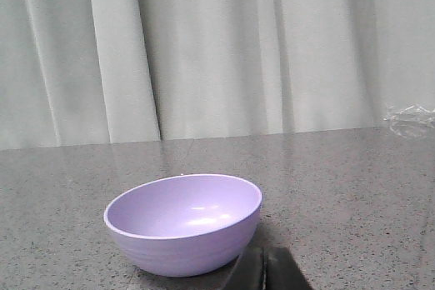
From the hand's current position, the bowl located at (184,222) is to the left.
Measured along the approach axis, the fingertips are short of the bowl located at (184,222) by 26.1 centimetres.
